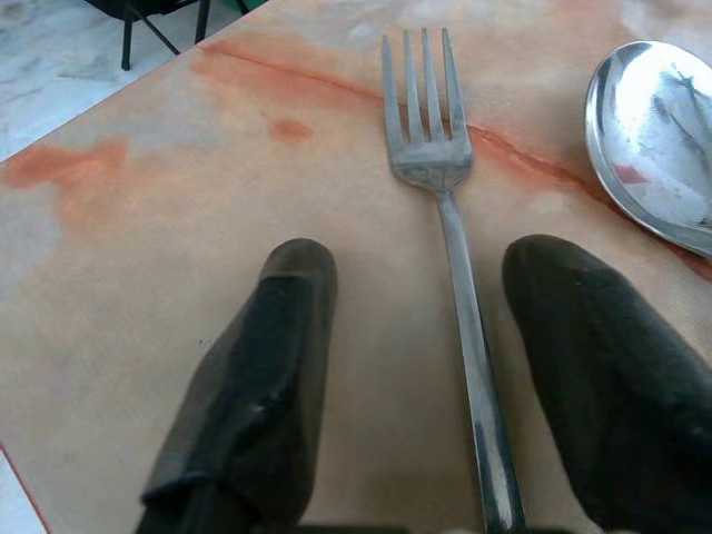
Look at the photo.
Is the point at (124,145) less than 0.3 metres away from where the picture was taken? Yes.
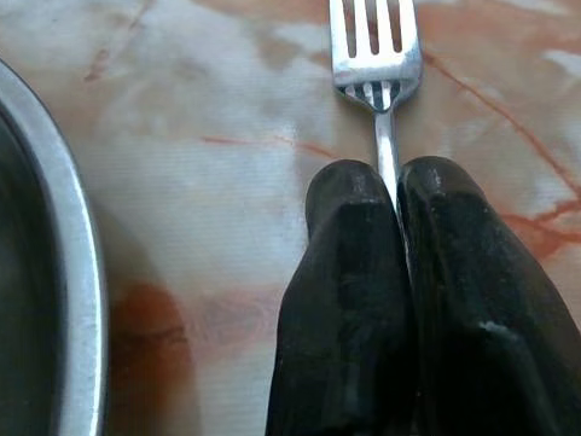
Is the point at (329,158) less than 0.06 metres away from where the picture was taken? No.
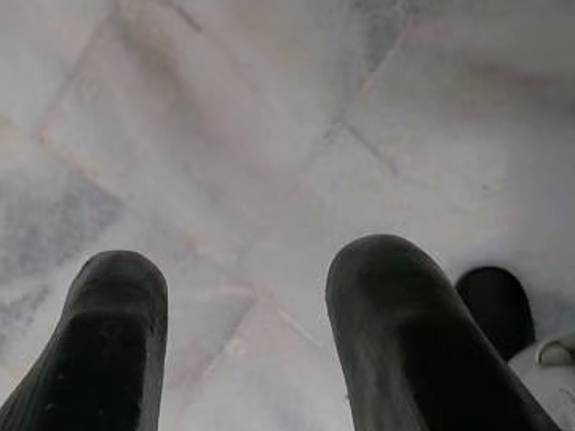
Is the point at (550,80) less than 0.8 metres away from where the picture was taken? Yes.
